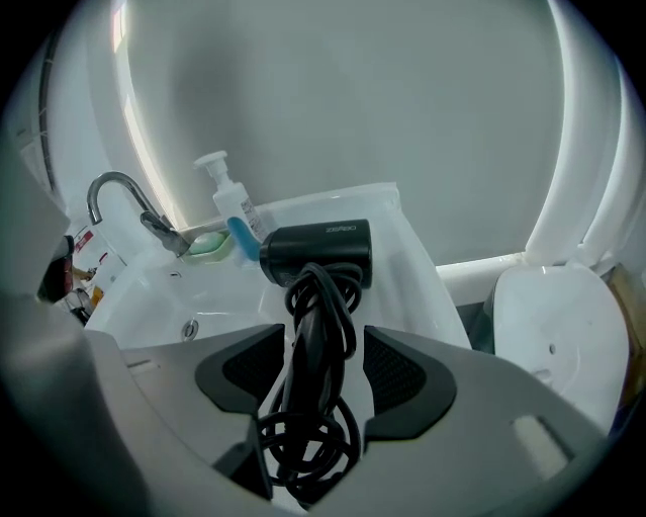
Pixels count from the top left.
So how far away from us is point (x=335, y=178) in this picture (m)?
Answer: 0.365 metres
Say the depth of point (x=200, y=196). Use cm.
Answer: 42.1 centimetres
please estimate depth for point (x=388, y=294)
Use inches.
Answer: 6.2 inches
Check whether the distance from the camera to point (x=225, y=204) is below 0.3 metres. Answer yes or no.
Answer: Yes
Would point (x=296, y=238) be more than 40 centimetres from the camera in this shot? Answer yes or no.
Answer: No
